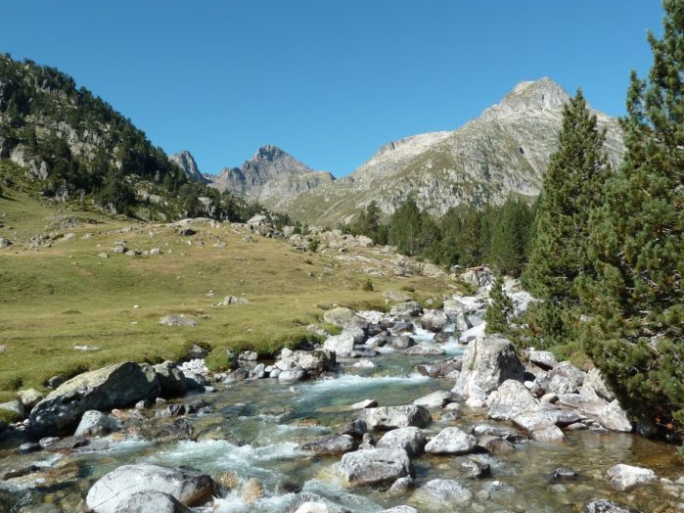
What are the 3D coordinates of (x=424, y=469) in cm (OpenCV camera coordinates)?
(305, 793, 1764)

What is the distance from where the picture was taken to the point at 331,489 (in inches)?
633

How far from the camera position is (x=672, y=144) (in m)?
17.2

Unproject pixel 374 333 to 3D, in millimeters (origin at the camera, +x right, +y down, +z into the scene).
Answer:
(3738, 8957, 54870)

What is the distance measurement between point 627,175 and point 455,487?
45.1 ft

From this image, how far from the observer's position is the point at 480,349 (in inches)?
1128

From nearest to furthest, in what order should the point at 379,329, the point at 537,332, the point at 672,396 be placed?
the point at 672,396, the point at 537,332, the point at 379,329

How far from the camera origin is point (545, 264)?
35.2m

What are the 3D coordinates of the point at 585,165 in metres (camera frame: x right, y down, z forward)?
(18.45, -6.86, 35.78)

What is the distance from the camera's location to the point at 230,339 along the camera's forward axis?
43999mm

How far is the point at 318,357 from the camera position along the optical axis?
3742 cm

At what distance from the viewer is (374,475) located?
1649 cm

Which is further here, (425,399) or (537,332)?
(537,332)

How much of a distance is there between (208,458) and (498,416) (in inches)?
541

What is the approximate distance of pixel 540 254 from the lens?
3688 centimetres

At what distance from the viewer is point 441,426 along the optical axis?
22556 millimetres

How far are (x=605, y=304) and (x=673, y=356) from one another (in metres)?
2.83

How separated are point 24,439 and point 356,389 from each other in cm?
1850

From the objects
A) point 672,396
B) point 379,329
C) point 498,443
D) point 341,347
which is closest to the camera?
point 672,396

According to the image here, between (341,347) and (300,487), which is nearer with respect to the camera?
(300,487)

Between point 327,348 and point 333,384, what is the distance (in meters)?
12.6

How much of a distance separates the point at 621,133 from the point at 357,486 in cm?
1694

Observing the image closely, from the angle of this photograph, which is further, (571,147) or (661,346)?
(571,147)
